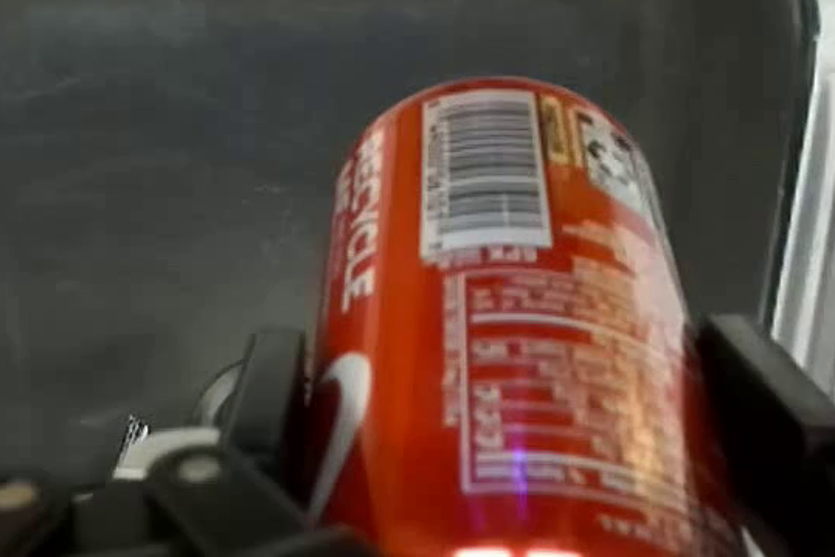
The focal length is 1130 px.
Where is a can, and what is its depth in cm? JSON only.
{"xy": [509, 455], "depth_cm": 12.5}
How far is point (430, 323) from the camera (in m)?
0.141
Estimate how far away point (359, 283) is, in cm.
15.7
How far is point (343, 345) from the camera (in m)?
0.151
